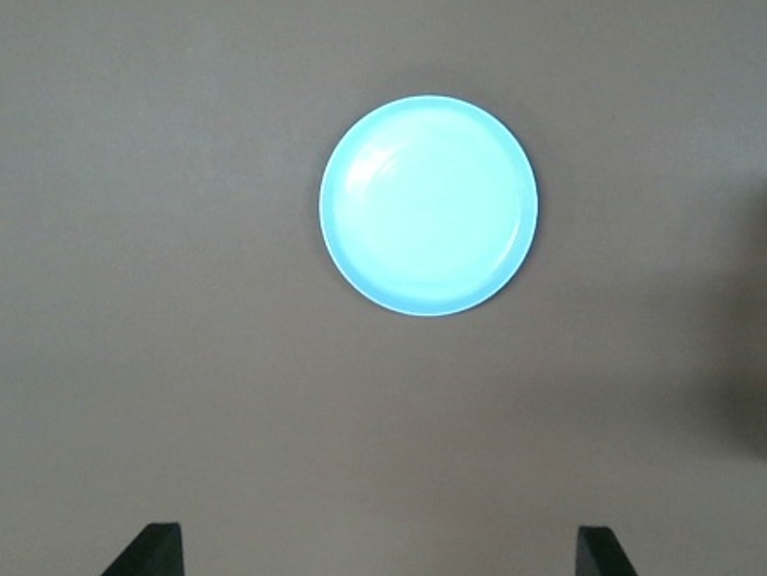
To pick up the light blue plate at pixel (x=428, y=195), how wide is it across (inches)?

7.3 in

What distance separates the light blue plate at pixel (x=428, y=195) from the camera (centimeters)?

57.8 cm

